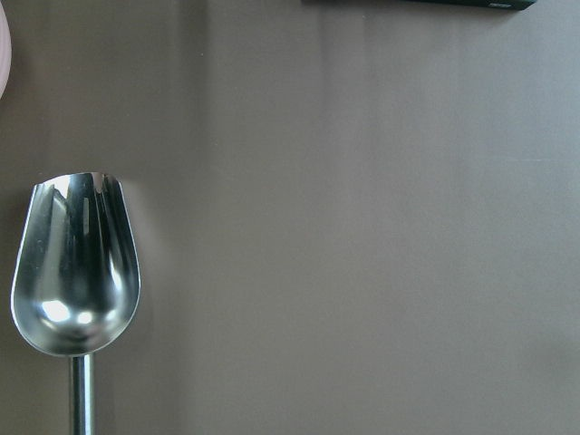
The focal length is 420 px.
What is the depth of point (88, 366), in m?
0.320
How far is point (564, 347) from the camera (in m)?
0.393
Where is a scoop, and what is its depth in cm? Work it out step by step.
Location: (77, 263)
Edge pixels: (12, 289), (134, 313)
Span in pixels = sqrt((134 - 12)**2 + (313 - 289)**2) = 124 px
Actual span ~ 9.5 cm
Depth = focal length * actual span / span in pixels = 420 * 9.5 / 124 = 32.2 cm
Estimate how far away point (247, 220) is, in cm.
37.2
